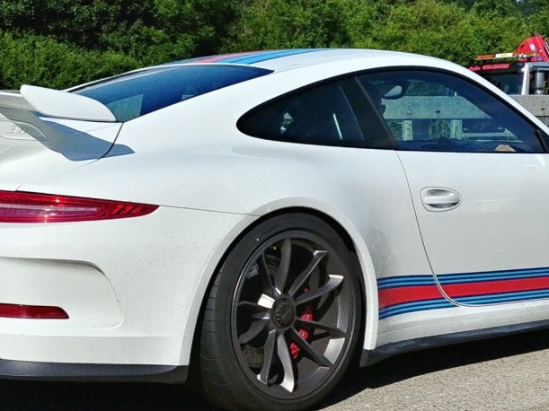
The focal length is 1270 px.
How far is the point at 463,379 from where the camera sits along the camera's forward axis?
5236mm

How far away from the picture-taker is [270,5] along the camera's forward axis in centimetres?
7390

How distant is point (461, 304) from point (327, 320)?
74 cm

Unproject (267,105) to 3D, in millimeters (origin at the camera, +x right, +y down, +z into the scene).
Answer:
(-27, -374, 4751)

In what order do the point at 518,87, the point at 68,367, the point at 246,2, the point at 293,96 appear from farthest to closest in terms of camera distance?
the point at 246,2 > the point at 518,87 > the point at 293,96 > the point at 68,367

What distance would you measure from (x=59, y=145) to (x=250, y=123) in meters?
0.75

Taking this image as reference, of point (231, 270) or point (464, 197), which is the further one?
point (464, 197)

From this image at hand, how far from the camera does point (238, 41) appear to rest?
6880cm

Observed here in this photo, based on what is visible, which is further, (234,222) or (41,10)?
(41,10)

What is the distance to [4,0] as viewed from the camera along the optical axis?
61862 millimetres

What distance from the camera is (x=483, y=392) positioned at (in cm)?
498

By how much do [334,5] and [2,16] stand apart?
19369 mm

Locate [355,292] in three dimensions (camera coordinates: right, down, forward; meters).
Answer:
(0.30, 0.32, 4.69)

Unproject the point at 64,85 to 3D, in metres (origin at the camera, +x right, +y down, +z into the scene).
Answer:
(-3.53, -2.01, 21.35)

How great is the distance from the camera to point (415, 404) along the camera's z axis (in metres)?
4.80

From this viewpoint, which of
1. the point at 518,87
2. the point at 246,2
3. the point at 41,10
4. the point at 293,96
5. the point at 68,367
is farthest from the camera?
the point at 246,2

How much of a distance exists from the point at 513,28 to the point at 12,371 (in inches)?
2981

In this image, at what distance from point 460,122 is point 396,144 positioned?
1.63 ft

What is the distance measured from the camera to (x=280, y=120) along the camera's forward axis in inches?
188

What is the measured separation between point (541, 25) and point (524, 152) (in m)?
69.1

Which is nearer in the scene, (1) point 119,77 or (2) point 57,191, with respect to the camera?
(2) point 57,191

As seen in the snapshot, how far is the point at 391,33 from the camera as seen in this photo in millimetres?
72593

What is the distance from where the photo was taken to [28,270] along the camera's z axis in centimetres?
408
